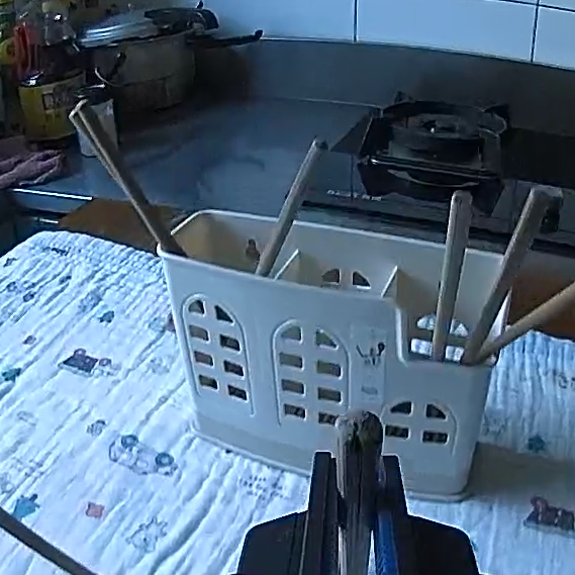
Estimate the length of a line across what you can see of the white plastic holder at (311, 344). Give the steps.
Physical size ≈ 18.4 cm
Edges: (176, 327), (490, 379)
Size in the image = √((490 − 176)² + (379 − 327)²) = 318 px
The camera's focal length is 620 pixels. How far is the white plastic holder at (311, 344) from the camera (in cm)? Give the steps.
Depth = focal length × physical size / size in the image = 620 × 18.4 / 318 = 35.9 cm
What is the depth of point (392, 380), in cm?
32.9
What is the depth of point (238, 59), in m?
1.141
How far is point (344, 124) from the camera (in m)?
1.021
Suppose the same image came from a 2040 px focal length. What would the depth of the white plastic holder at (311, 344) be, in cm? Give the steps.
Depth = focal length × physical size / size in the image = 2040 × 18.4 / 318 = 118.0 cm
